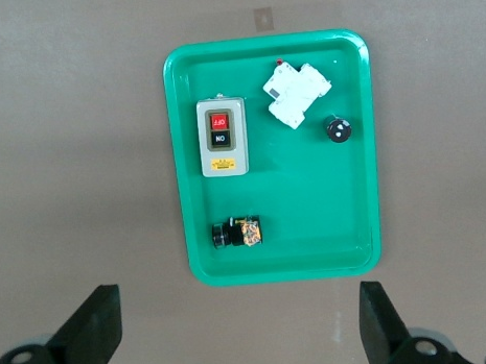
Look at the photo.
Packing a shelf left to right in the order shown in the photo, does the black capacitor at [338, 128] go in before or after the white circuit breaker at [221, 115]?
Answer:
after
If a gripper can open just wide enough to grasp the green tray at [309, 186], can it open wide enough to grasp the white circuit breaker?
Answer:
yes
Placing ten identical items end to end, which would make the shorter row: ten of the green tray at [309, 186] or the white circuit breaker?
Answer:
the white circuit breaker
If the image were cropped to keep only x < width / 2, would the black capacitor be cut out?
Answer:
yes
